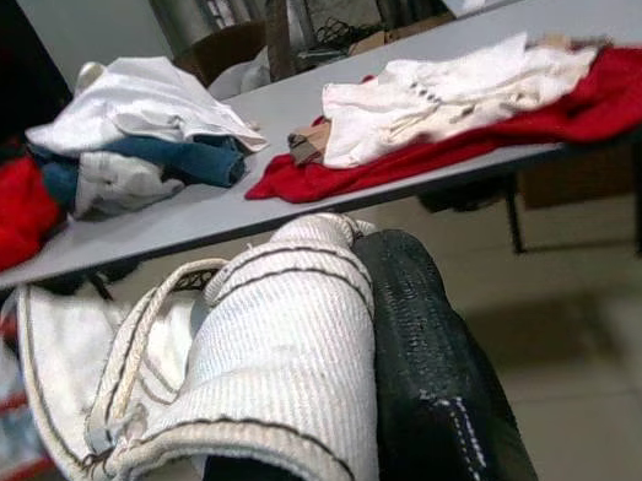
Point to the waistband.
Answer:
(285, 344)

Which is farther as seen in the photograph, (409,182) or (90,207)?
(90,207)

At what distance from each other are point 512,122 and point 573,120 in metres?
0.06

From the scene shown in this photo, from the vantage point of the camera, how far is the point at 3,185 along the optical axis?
2.822ft

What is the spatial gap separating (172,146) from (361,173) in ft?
1.06

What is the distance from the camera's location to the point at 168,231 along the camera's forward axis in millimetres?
688

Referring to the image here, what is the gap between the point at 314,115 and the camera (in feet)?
2.86

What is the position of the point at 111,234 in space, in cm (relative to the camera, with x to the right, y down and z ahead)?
(-32.3, -0.8, 75.0)

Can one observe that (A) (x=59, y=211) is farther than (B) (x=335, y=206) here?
Yes

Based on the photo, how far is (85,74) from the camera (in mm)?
866

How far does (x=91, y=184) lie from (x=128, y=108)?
0.437ft

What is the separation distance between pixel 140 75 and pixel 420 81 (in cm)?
47.9

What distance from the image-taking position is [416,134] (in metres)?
0.60

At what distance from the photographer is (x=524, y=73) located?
64.7 centimetres

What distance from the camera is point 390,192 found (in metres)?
0.57

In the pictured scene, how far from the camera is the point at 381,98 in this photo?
2.414ft

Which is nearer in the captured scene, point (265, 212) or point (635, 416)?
point (265, 212)

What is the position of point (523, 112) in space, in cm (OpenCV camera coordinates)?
(23.4, -14.9, 57.1)
